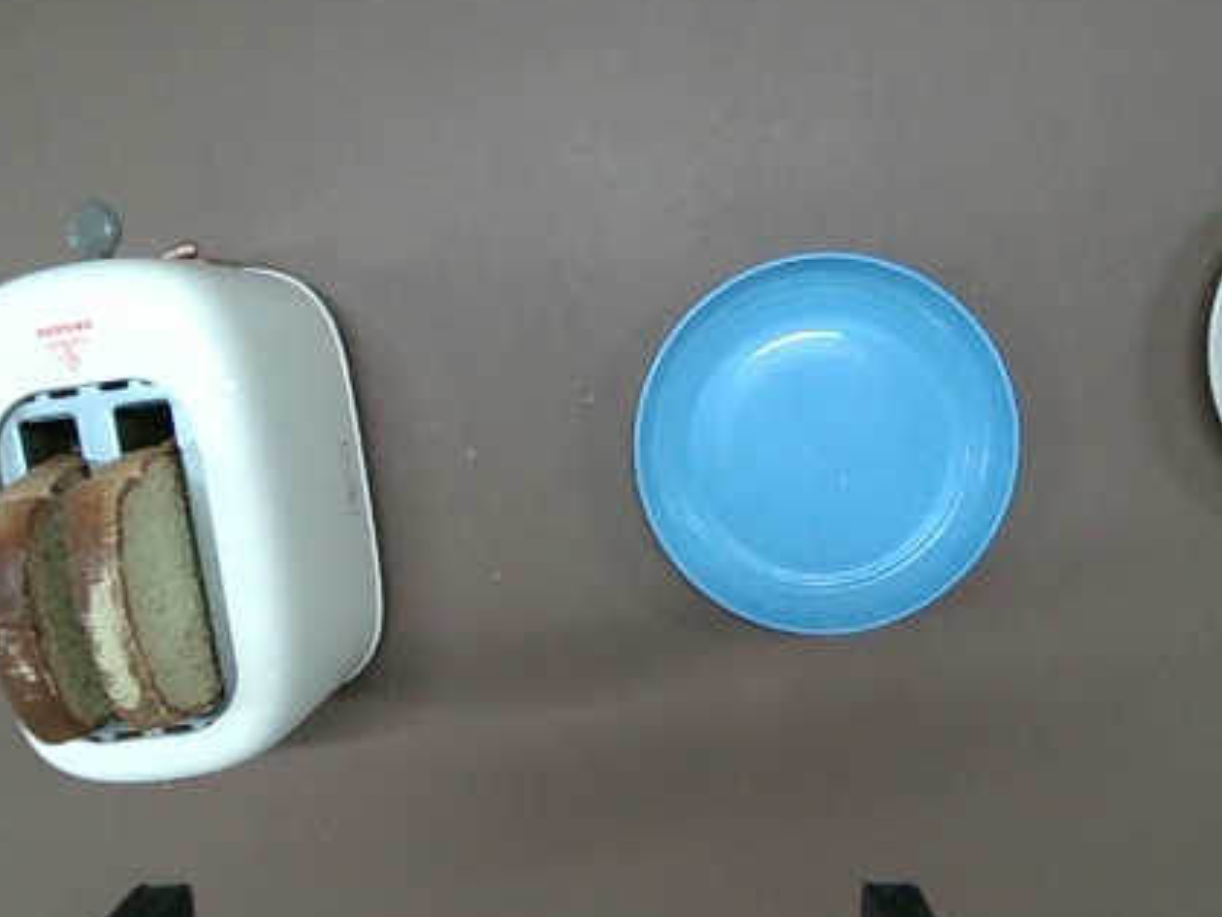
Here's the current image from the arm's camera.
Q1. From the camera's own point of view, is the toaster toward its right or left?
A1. left

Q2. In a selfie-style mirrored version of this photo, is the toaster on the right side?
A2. yes

